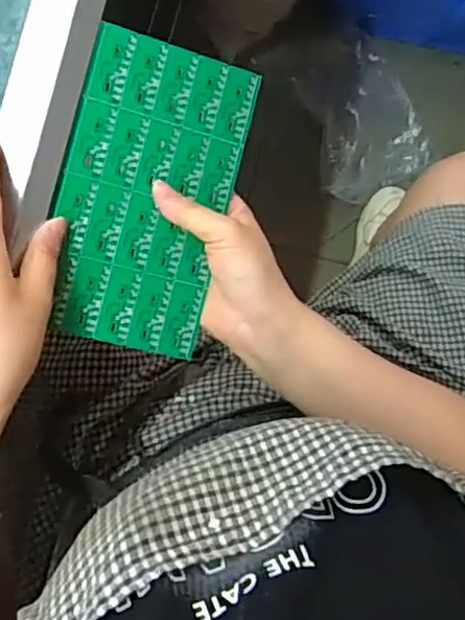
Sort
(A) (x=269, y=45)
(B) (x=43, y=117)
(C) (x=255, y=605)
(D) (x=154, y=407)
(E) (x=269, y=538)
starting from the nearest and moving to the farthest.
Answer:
(C) (x=255, y=605) → (E) (x=269, y=538) → (B) (x=43, y=117) → (D) (x=154, y=407) → (A) (x=269, y=45)

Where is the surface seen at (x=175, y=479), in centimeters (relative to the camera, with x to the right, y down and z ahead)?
(-2.6, 7.9, 30.4)

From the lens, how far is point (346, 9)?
98.3cm

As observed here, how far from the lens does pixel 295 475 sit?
0.298m

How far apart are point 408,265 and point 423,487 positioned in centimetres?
34.0

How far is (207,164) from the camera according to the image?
41.0 centimetres

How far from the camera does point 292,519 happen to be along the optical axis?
0.908 feet

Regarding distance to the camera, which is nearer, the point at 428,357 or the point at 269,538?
the point at 269,538

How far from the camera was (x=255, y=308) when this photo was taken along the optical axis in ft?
1.269

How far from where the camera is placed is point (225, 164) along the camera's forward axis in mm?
412

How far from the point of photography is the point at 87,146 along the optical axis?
0.393 meters

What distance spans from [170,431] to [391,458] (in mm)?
249

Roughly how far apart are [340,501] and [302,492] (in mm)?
21

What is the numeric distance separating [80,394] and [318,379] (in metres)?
0.221

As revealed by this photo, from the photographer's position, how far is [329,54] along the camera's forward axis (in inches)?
40.70

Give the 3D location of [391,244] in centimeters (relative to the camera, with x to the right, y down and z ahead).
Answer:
(15.9, -6.6, 62.5)

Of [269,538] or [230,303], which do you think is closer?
[269,538]

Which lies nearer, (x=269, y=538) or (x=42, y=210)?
(x=269, y=538)

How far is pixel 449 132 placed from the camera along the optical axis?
1.129 m

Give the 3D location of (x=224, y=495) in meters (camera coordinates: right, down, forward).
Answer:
(-0.003, 0.085, 0.298)

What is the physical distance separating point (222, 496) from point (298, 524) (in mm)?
39

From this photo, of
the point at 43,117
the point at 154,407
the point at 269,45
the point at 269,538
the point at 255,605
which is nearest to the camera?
the point at 255,605

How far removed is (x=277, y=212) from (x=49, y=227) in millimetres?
776
